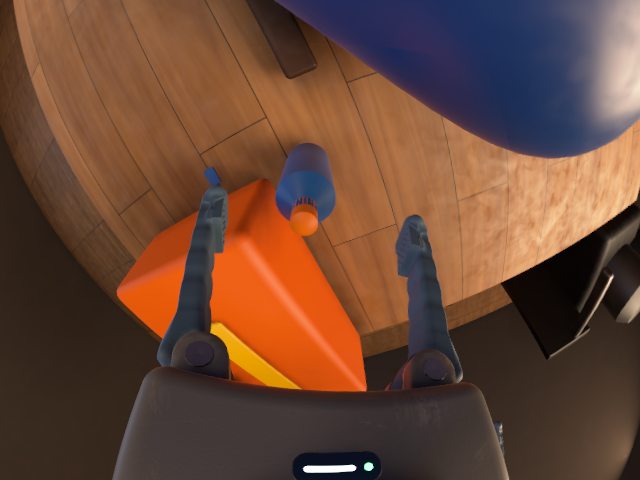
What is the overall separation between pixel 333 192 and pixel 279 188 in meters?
0.045

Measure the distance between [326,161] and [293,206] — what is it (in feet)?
0.287

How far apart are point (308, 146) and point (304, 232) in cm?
13.4

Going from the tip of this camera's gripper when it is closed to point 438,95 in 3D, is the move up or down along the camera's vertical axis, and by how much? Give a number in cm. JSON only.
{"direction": "up", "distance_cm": 5.6}

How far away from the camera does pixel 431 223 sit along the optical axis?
0.350 m

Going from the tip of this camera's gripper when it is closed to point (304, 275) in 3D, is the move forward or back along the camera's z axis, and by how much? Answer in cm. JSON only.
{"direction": "forward", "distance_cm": 12.3}

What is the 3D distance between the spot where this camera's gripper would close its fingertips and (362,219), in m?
0.180

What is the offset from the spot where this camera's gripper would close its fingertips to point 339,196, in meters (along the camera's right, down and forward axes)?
(0.028, -0.041, 0.148)

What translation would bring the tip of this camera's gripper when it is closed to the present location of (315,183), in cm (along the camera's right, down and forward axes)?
(-0.1, -2.9, 1.9)

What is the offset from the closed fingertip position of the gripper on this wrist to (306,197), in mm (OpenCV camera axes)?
(-8, -17, 15)

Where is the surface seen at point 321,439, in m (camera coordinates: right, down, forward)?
(0.000, 0.043, 0.042)

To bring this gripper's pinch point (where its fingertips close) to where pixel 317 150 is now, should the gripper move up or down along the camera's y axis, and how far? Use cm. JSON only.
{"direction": "up", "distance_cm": 8.2}

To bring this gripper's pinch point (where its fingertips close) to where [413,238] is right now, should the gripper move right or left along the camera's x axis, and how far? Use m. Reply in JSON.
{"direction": "right", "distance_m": 0.061}

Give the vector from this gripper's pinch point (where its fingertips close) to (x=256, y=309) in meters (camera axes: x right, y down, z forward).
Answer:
(-0.061, 0.085, 0.063)

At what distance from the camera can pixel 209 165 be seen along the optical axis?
29.3 cm

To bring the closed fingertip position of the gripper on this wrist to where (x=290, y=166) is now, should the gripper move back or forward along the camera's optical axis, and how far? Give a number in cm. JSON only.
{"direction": "forward", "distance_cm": 4.2}

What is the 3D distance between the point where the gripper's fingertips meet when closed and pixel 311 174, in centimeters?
4.2

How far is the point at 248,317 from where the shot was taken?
24.7cm

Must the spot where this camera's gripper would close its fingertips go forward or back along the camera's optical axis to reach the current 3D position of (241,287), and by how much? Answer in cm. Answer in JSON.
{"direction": "forward", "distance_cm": 4.5}

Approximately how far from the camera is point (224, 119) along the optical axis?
26.1 cm
